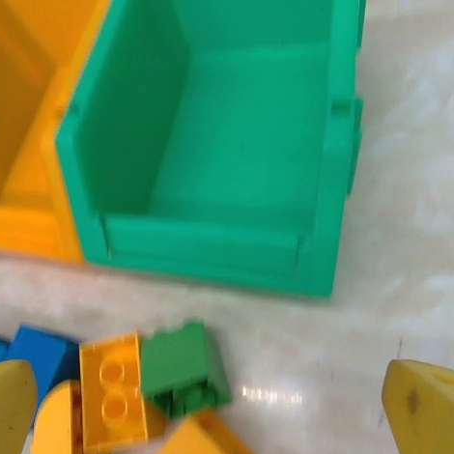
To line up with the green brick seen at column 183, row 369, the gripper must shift left.
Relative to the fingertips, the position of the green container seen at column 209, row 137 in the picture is higher.
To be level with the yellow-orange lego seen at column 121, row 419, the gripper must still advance 4.8 centimeters.
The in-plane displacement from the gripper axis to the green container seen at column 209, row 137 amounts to 0.1 centimeters right and 2.4 centimeters up.
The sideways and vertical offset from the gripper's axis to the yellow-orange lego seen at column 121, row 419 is 3.9 centimeters left and 7.5 centimeters down.
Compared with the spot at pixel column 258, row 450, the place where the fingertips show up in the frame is higher.
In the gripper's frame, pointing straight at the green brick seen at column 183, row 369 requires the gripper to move down.
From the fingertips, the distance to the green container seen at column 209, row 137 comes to 17.4 centimeters.
